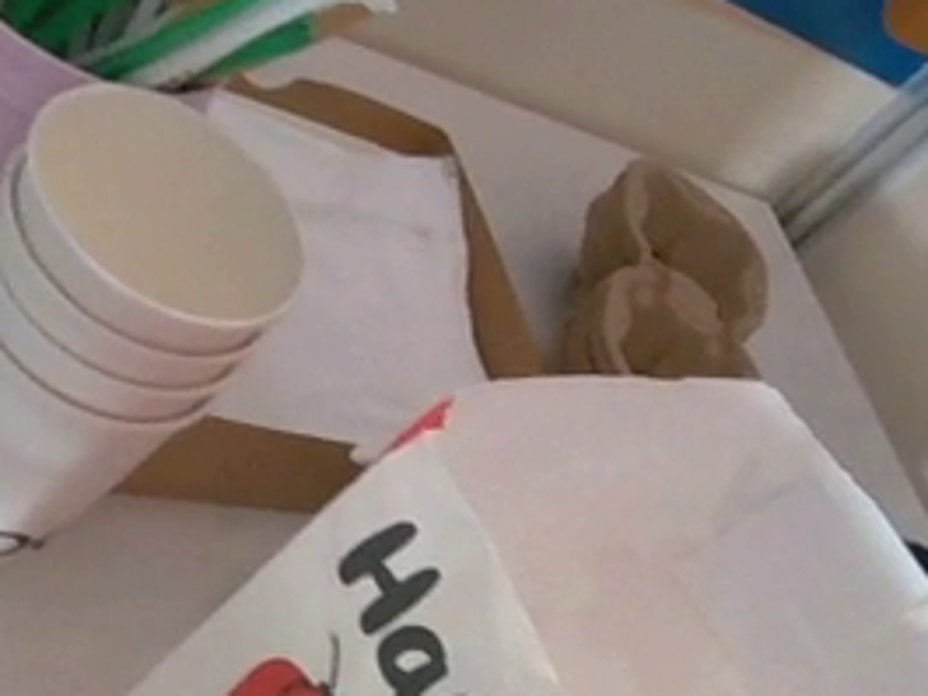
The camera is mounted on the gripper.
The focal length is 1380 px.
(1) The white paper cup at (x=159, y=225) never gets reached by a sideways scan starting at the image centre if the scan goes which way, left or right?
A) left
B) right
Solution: B) right
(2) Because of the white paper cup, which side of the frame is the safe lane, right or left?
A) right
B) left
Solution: A) right
